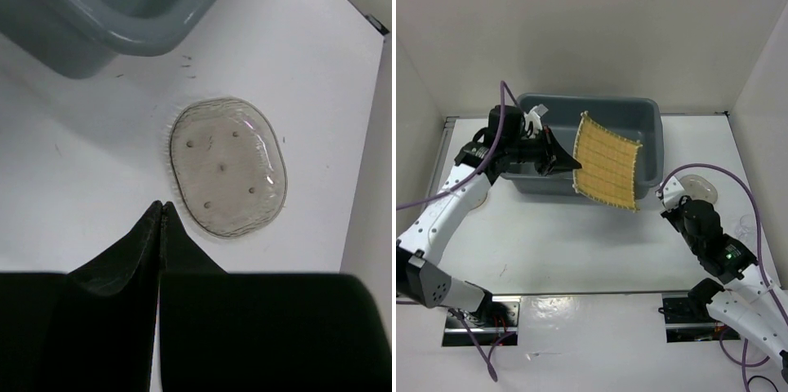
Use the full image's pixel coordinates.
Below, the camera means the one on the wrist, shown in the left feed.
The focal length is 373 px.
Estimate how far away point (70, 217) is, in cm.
31.4
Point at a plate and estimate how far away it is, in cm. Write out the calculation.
Pixel: (228, 168)
Edge pixels: (205, 100), (249, 232)
Size in pixels = sqrt((249 - 205)**2 + (232 - 100)**2) = 139 px
Physical size ~ 15.1 cm
Distance from the camera = focal length * physical size / size in pixels = 373 * 15.1 / 139 = 40.5 cm
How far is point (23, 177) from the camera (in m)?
0.30
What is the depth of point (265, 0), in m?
0.49
